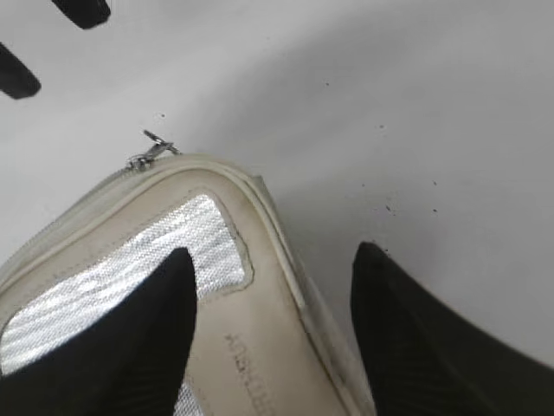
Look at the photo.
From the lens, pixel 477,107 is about 30.0 cm away.
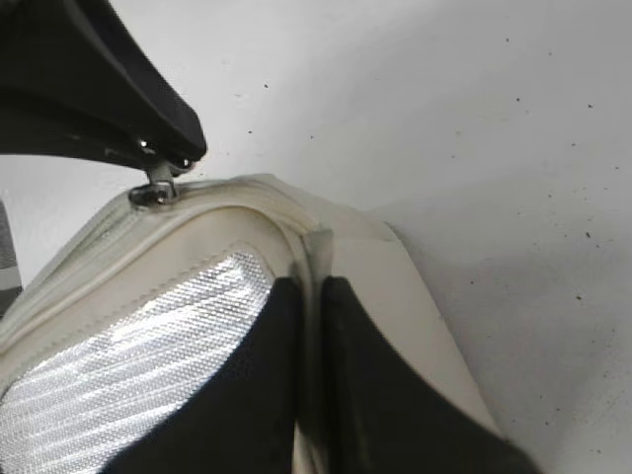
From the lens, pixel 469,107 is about 23.1 cm away.
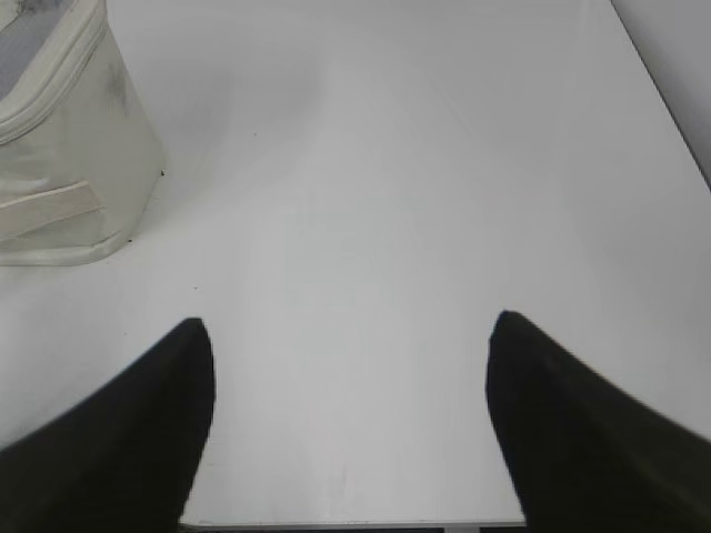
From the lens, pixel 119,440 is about 7.7 cm away.
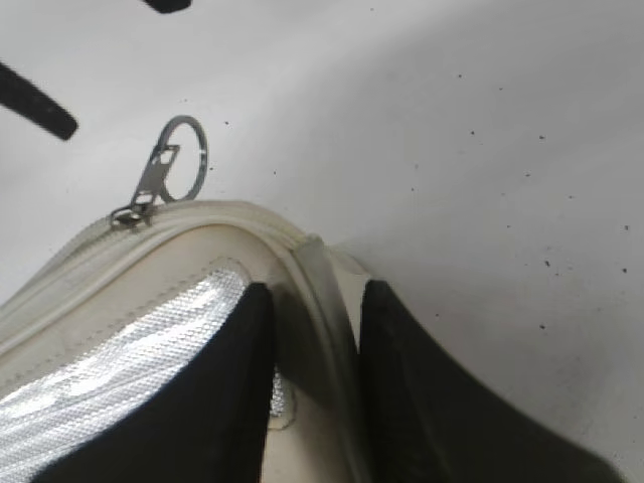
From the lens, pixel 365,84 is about 24.3 cm away.
